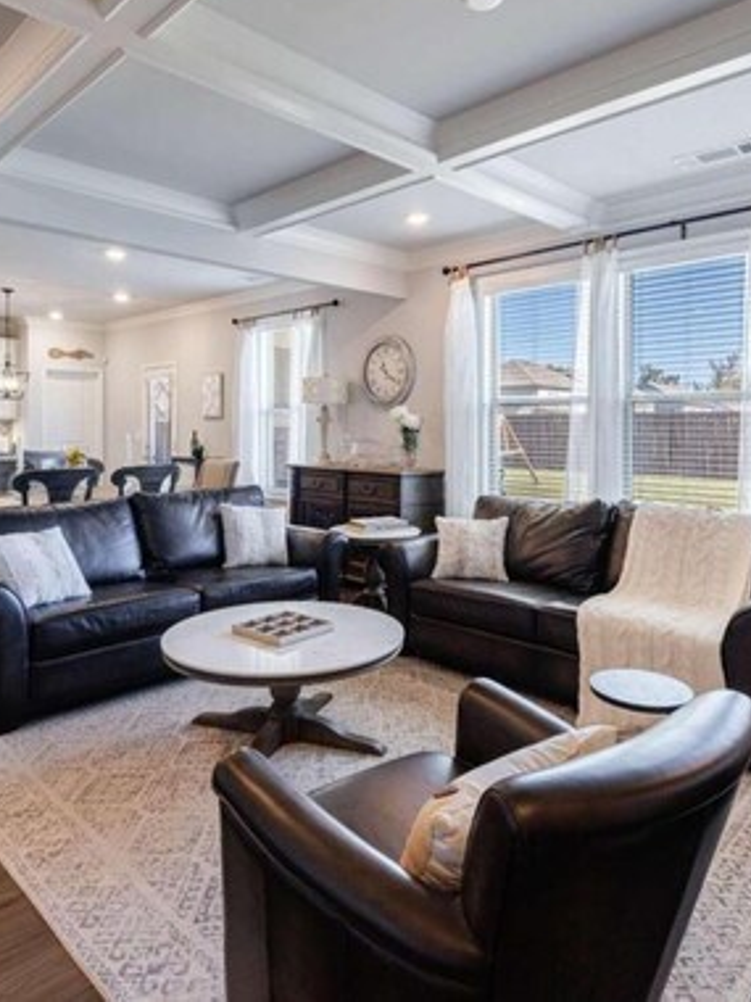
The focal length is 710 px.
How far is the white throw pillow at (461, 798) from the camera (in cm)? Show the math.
Edge pixels: (421, 884), (594, 725)
True size ≈ 40.1 cm
Size in the image = √((594 − 421)² + (884 − 725)²) = 235 px
Distance = focal length × true size ÷ size in the image = 710 × 40.1 ÷ 235 = 121.2 cm
